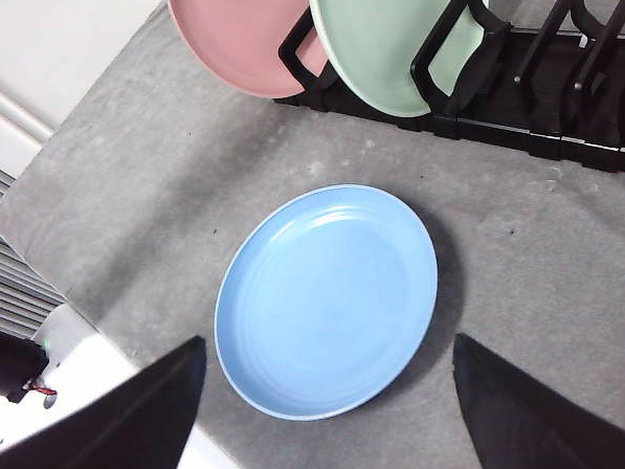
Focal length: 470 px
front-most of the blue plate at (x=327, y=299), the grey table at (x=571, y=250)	The grey table
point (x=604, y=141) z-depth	0.33 metres
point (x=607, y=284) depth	0.30 metres
